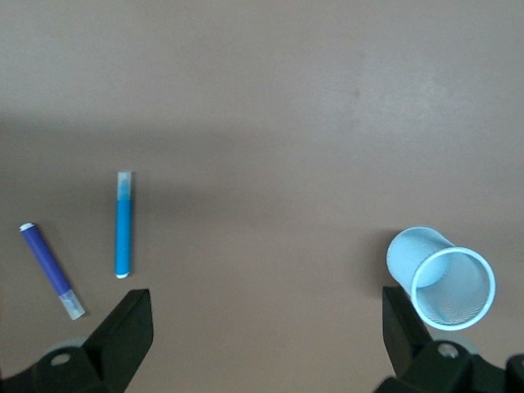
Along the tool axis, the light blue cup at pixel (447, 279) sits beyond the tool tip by 30.8 centimeters.
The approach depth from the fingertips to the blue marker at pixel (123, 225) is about 30.6 centimeters.
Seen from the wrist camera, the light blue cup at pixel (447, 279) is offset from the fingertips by 20.6 centimeters to the right.
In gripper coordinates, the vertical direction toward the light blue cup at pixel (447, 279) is down.
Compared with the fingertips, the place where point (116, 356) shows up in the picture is lower.
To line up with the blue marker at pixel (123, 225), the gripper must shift left.
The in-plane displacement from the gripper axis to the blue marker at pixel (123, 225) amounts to 19.3 centimeters to the left and 6.6 centimeters down.
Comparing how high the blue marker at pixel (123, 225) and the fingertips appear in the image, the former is higher.
